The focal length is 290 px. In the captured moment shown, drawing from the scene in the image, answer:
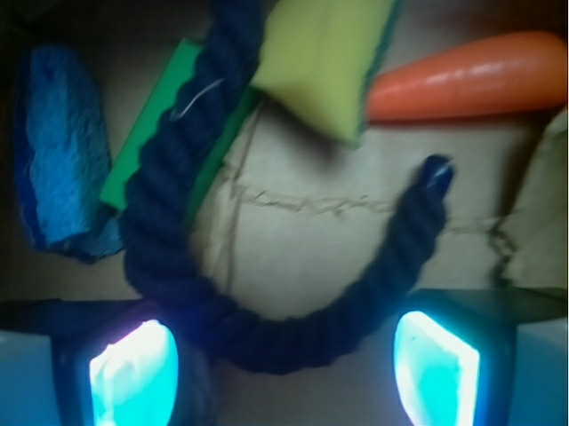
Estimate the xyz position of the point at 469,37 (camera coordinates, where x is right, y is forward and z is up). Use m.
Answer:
(0.080, 0.108, 0.072)

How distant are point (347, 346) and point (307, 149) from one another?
0.073 m

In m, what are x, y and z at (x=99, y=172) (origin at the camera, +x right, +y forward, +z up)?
(-0.060, 0.100, 0.016)

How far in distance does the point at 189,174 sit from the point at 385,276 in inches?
2.91

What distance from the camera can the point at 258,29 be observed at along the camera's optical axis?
0.084 metres

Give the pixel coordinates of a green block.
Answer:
(146, 134)

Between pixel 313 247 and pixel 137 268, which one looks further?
pixel 313 247

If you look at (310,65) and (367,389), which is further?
(367,389)

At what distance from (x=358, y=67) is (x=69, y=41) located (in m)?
0.117

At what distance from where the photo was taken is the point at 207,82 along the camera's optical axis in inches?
3.12

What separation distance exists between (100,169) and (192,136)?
0.045 meters

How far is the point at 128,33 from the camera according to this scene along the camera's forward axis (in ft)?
0.367

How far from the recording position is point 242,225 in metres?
0.111

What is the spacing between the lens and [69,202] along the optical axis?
0.084m

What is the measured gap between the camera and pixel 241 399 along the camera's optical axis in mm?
108

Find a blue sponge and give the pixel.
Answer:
[59,151]

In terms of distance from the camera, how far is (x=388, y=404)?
0.350 ft

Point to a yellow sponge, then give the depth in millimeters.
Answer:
(325,58), 76 millimeters

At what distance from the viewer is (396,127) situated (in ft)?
0.369

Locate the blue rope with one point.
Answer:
[266, 334]

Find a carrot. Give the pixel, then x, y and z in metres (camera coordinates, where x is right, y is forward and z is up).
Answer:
(472, 74), at (0.067, 0.092, 0.048)

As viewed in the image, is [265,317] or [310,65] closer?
[310,65]
